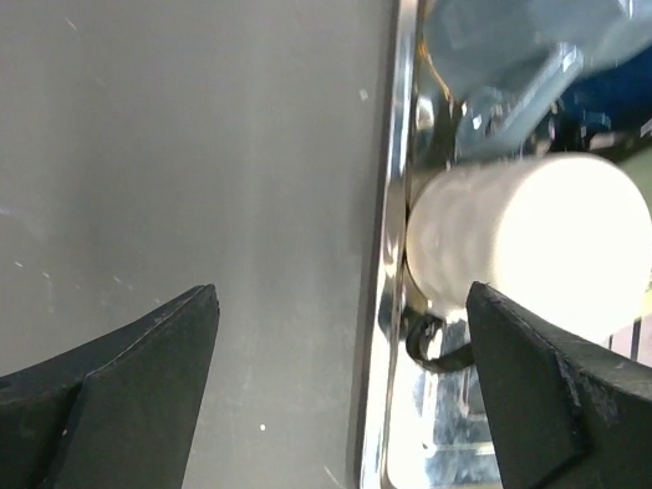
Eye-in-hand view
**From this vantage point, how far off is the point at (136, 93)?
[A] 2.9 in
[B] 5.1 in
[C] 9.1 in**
[C]

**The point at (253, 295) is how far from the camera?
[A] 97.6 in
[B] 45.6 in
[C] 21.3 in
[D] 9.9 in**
[D]

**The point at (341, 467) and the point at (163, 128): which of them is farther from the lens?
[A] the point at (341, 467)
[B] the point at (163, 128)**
[A]

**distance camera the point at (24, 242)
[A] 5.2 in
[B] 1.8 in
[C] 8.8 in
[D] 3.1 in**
[C]

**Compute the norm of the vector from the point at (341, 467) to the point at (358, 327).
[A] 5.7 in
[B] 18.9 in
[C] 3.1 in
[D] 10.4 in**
[C]

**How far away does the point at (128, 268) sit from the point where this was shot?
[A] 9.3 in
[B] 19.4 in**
[A]

